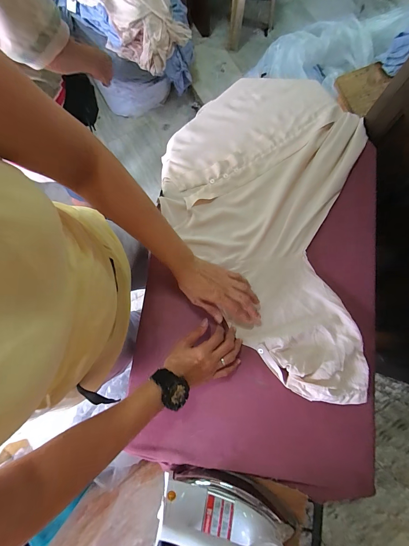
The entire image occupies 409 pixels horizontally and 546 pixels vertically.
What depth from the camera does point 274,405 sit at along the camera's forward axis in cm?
48.3

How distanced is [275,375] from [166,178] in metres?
0.477

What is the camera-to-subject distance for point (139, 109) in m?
1.545

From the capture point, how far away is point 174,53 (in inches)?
49.97

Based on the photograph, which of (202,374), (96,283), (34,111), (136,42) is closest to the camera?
(34,111)

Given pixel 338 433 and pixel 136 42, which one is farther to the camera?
pixel 136 42

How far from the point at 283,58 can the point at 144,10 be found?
627 mm

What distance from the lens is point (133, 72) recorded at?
1310 millimetres

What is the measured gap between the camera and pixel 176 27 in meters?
1.208

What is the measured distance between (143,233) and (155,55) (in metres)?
1.196

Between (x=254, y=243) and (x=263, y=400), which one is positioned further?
(x=254, y=243)

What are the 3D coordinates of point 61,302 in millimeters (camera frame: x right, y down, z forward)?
(-142, 30, 265)

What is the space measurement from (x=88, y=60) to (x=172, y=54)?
0.824 metres

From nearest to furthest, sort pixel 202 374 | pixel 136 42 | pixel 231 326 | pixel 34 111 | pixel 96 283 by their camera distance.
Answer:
1. pixel 34 111
2. pixel 96 283
3. pixel 202 374
4. pixel 231 326
5. pixel 136 42

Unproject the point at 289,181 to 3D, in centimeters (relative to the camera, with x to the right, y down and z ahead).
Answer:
(18.4, -19.8, 57.4)

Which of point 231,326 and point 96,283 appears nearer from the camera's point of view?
point 96,283

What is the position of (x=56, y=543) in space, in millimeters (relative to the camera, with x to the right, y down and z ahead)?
(-398, 723, 711)

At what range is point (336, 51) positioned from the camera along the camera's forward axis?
120.1cm

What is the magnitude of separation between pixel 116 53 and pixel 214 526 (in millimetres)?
1679

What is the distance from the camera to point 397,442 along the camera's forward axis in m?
0.649

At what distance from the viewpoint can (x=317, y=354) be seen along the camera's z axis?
502mm

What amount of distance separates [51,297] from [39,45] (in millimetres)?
526

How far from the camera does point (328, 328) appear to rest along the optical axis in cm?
51.1
